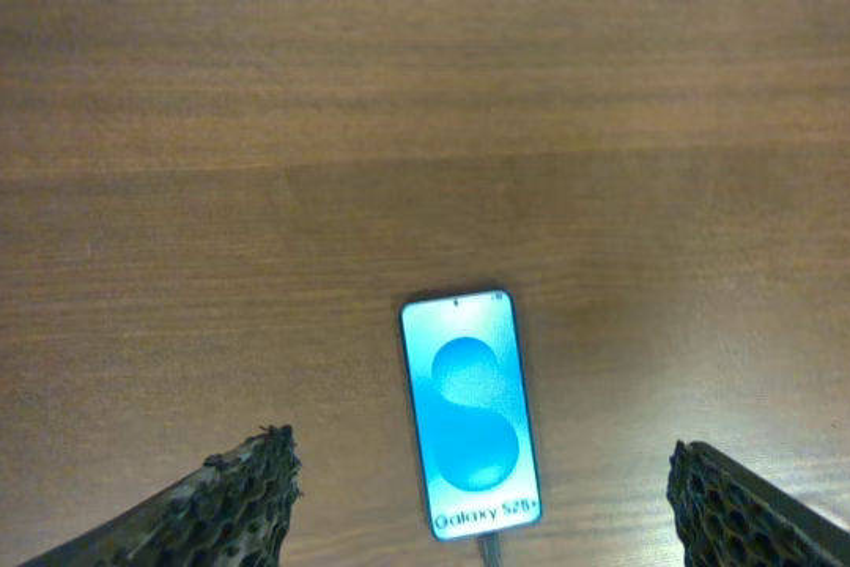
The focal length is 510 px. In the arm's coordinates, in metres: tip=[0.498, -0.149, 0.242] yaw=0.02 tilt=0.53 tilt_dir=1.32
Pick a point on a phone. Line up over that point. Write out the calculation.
Phone: pixel (461, 339)
Going straight down, the gripper lands at: (430, 356)
Gap right in the image: about 0.020 m
Gap up in the image: about 0.012 m
Image right, in the arm's axes = (cos(yaw), sin(yaw)) = (cos(0.02), sin(0.02)) = (1.000, 0.020)
Image up, in the arm's axes = (-sin(yaw), cos(yaw)) = (-0.020, 1.000)
Move = gap right * image right + gap up * image up = 0.020 * (1.000, 0.020) + 0.012 * (-0.020, 1.000) = (0.020, 0.012) m
Target = tip + move = (0.498, -0.149) + (0.020, 0.012) = (0.518, -0.137) m
Distance to move = sqrt(0.020^2 + 0.012^2) = 0.023 m
Lined up before the move (within 0.02 m)? 0.023 >= 0.02, so no
